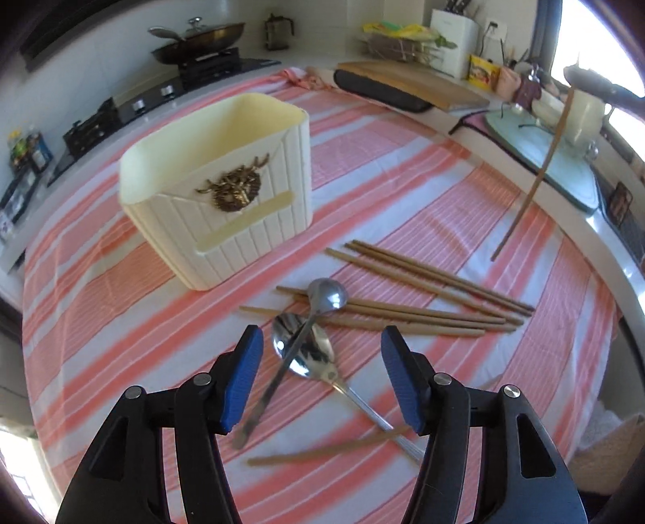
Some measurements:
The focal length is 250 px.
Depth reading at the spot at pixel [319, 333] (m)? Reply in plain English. Roughly 0.193 m.
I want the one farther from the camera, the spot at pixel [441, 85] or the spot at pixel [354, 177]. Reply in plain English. That's the spot at pixel [441, 85].
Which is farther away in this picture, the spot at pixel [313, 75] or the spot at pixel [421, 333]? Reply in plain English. The spot at pixel [313, 75] is the farther one.
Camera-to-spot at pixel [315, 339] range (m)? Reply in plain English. Approximately 0.188 m.
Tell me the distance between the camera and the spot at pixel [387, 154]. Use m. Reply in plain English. That's 0.340 m.
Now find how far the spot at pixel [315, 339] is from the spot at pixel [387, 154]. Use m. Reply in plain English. I'd say 0.293 m.
